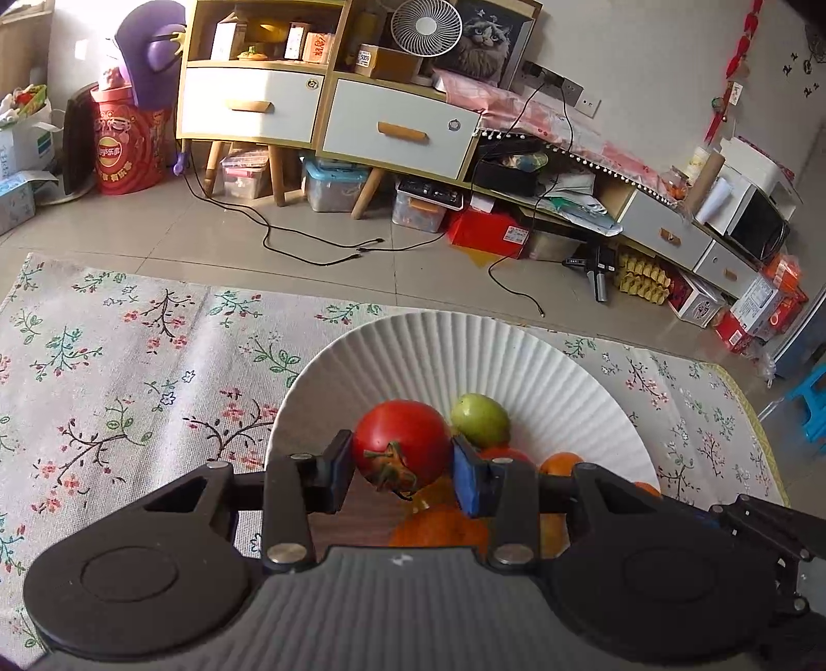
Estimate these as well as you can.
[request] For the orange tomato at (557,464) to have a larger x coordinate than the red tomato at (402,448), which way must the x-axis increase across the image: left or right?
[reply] right
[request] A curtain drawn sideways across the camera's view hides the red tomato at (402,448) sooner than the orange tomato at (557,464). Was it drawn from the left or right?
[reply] left
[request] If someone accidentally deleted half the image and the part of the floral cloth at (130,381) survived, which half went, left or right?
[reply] right
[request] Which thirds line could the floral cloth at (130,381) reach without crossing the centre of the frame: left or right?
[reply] left
